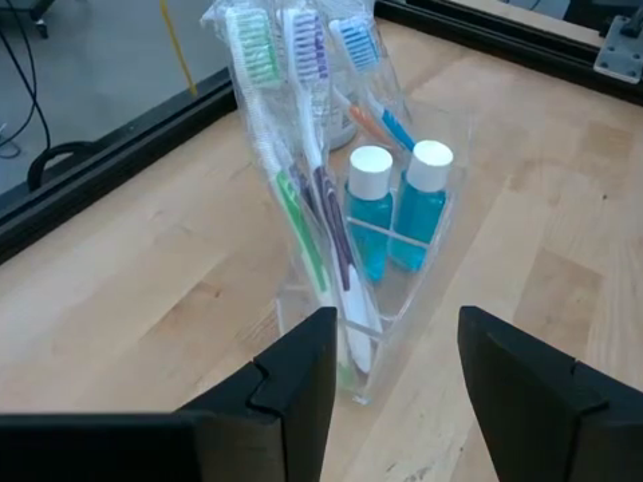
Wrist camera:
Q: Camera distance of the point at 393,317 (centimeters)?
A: 27.1
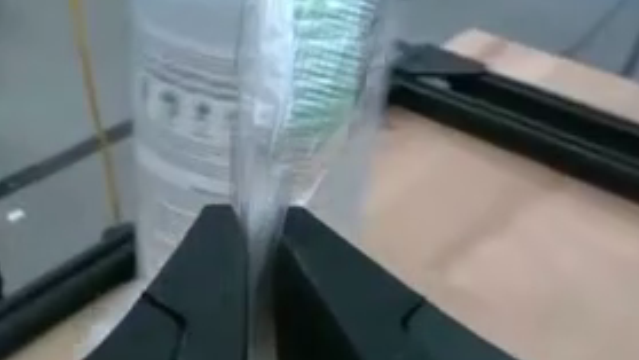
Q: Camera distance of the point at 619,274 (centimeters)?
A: 46.7
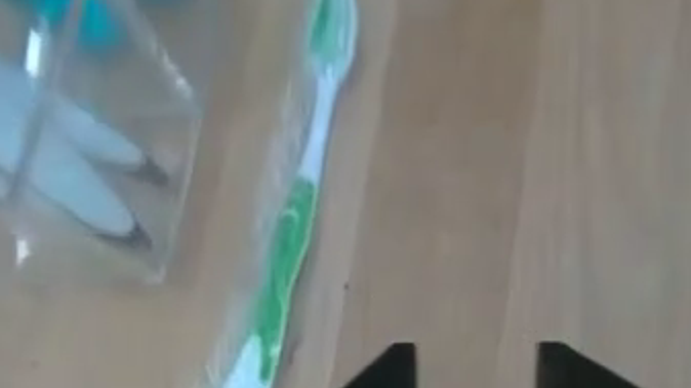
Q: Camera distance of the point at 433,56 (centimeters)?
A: 21.9
